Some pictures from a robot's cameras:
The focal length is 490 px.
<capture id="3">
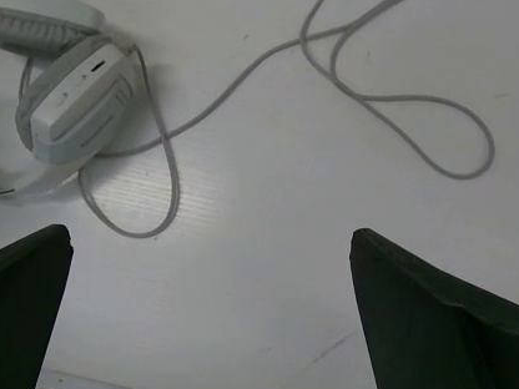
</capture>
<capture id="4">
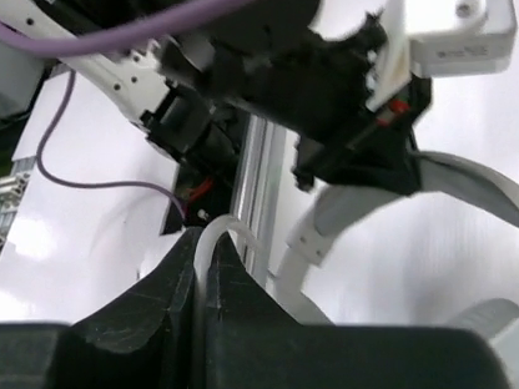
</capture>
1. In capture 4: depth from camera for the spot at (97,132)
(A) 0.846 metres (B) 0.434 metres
A
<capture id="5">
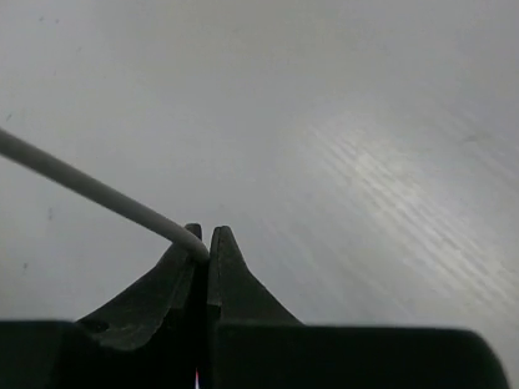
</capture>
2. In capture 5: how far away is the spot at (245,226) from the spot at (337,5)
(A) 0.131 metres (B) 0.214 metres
A
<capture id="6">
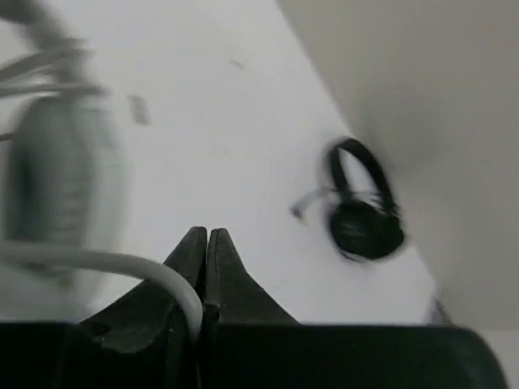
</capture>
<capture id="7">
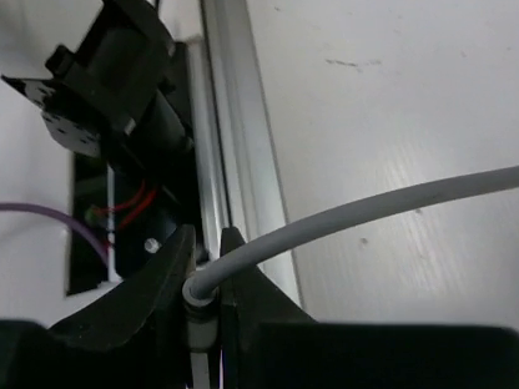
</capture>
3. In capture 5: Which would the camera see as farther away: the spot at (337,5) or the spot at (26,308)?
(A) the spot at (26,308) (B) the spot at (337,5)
A
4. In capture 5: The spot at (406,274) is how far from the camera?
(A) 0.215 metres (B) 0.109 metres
A
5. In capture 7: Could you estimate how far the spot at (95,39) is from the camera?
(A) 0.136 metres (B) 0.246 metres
B
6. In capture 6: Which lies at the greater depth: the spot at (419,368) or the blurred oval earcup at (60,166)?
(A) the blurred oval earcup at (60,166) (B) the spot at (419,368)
A
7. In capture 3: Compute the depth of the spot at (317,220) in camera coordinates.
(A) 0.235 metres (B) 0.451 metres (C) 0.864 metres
B
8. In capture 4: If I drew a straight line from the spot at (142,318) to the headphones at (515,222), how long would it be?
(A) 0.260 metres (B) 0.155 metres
A
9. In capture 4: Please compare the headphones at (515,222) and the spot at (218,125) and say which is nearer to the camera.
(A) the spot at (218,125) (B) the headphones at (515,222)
B
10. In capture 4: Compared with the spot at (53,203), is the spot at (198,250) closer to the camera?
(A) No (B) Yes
B
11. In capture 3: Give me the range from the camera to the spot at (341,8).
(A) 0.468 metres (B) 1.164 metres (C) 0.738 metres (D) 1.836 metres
A
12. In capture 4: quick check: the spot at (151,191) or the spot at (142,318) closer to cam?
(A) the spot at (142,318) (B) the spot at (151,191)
A
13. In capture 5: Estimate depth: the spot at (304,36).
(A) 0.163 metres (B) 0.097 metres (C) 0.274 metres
C
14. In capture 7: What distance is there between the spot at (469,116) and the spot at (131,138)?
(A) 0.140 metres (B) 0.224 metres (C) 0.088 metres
B
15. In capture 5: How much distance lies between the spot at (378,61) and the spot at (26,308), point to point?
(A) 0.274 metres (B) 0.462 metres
A
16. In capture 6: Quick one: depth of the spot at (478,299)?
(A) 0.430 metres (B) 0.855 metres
B
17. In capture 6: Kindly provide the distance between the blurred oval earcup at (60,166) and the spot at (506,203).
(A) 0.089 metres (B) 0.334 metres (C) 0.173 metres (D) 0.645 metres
D
